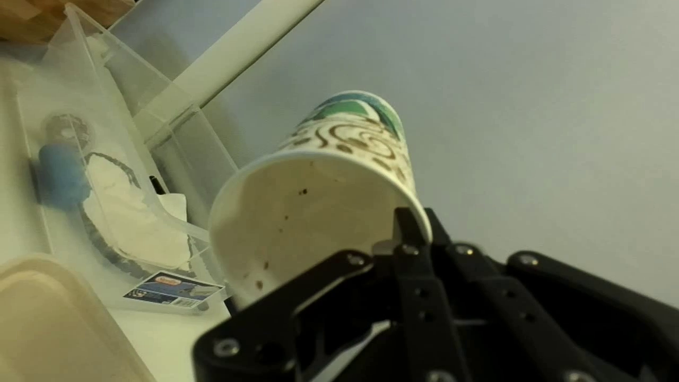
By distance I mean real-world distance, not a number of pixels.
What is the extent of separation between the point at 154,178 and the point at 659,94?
2.059ft

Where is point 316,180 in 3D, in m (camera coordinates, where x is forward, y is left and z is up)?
(0.207, 0.014, 0.007)

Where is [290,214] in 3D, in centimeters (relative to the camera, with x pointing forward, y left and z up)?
(20.1, 2.7, -1.1)

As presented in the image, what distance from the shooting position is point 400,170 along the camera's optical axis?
15.5 cm

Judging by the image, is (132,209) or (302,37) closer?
(132,209)

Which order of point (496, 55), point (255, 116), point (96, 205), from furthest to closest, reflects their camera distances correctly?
point (255, 116), point (496, 55), point (96, 205)

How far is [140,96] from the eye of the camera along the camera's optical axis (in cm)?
53.4

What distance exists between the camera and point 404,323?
0.280 ft

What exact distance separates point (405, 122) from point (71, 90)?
40.3cm

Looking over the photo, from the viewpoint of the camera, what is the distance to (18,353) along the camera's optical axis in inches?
8.18

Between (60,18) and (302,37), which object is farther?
(302,37)

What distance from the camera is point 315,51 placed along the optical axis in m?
0.669

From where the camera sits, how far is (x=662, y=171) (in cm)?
43.2

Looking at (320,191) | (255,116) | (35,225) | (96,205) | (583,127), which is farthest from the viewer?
(255,116)

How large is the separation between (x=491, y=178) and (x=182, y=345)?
401mm

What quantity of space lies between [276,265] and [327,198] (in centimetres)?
4.5

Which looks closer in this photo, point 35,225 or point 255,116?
point 35,225

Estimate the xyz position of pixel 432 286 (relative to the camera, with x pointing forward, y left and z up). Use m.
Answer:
(0.099, -0.023, -0.024)

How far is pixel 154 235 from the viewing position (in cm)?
42.7

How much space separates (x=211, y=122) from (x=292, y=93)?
6.52 inches

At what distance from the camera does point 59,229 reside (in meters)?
0.333

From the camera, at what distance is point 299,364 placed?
0.093 m

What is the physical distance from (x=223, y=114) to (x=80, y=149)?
348 millimetres
